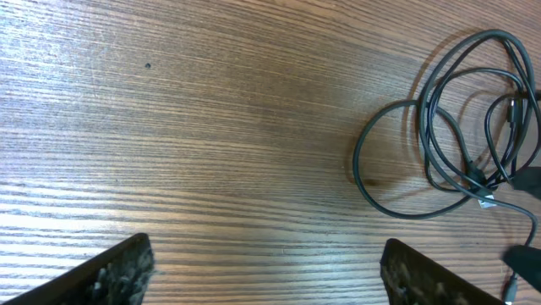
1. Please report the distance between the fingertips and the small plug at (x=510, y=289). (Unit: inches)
15.3 inches
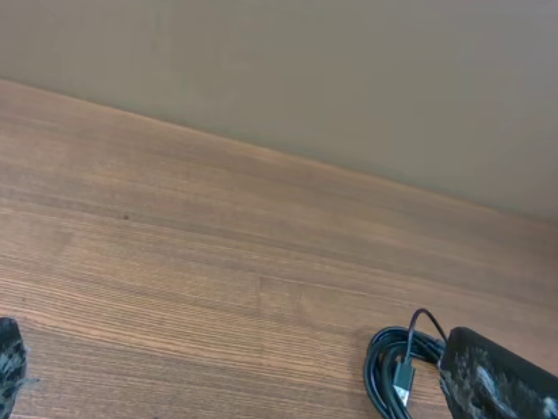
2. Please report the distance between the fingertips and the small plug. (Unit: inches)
10.8 inches
